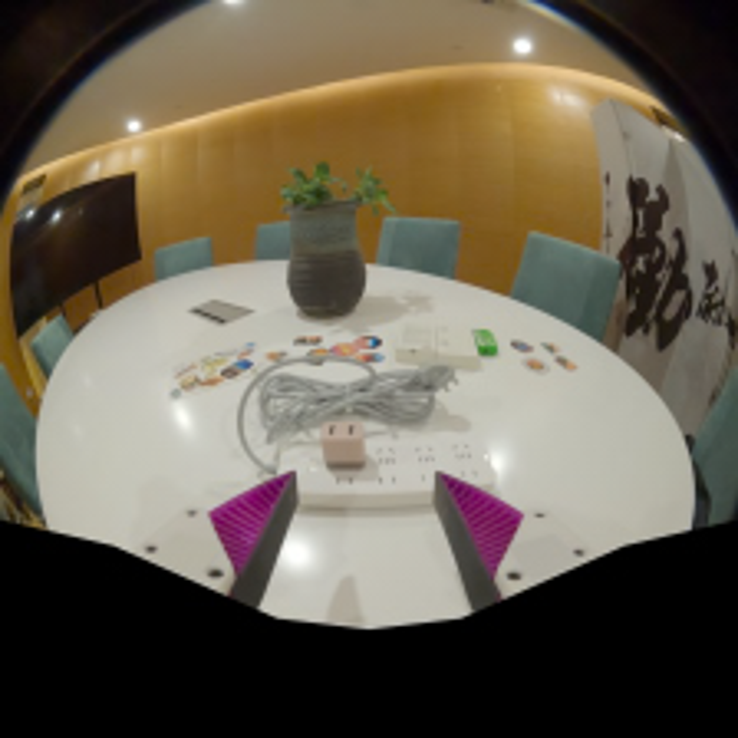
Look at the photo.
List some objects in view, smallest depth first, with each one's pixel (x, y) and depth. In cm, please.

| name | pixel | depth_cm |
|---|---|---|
| pink power adapter | [340, 443] | 26.4 |
| white power strip | [397, 472] | 27.6 |
| gray coiled cable | [400, 397] | 35.8 |
| colorful sticker | [538, 367] | 49.3 |
| white power strip | [416, 344] | 51.6 |
| green box | [482, 337] | 55.8 |
| green potted plant | [327, 268] | 61.7 |
| gray notebook | [215, 311] | 80.6 |
| teal chair | [574, 284] | 89.9 |
| teal chair | [429, 245] | 141.6 |
| teal chair | [192, 255] | 164.0 |
| teal chair | [275, 238] | 166.0 |

